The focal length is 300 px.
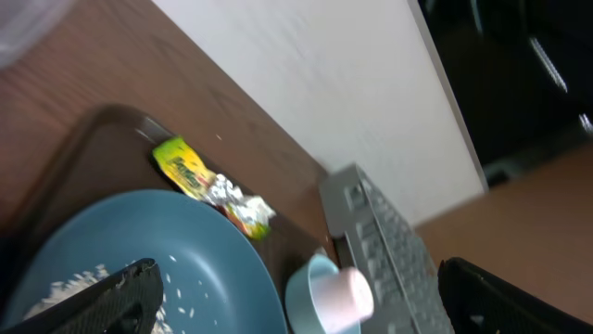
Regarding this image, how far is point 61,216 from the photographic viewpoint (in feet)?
0.680

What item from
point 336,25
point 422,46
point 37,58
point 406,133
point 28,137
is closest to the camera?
point 28,137

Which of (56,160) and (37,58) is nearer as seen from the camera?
(56,160)

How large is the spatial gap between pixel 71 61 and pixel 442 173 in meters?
0.941

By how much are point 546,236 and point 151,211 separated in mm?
1094

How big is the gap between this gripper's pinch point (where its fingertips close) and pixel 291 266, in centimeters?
34.7

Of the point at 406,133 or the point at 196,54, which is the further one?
the point at 406,133

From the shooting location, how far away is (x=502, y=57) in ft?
2.466

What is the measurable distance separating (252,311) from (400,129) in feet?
2.086

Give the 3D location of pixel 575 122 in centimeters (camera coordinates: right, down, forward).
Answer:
(89.6, -14.8, 96.0)

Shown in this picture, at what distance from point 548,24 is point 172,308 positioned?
0.974 metres

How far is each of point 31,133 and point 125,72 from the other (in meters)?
0.147

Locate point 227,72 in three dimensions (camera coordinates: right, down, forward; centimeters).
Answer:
(-14.0, -18.7, 59.3)

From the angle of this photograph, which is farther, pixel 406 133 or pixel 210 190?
pixel 406 133

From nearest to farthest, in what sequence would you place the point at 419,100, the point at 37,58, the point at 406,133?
the point at 37,58 → the point at 419,100 → the point at 406,133

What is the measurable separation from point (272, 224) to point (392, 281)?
226 millimetres

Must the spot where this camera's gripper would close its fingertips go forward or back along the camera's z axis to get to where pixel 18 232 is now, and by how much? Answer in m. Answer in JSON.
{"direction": "forward", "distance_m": 0.087}

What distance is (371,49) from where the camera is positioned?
23.91 inches

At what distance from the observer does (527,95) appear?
0.853 metres

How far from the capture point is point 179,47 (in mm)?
481

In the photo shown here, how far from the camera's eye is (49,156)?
0.729ft

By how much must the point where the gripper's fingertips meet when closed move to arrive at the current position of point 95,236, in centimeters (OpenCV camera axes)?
(-13.9, 1.4, 11.2)

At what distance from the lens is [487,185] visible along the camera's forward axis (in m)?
1.049

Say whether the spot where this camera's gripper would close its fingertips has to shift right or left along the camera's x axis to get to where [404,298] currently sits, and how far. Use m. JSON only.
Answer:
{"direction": "right", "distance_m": 0.168}

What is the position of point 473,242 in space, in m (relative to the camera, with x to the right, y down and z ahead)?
(0.577, 0.245, 0.981)

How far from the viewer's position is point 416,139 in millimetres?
815

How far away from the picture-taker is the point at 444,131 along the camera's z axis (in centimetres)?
81.0
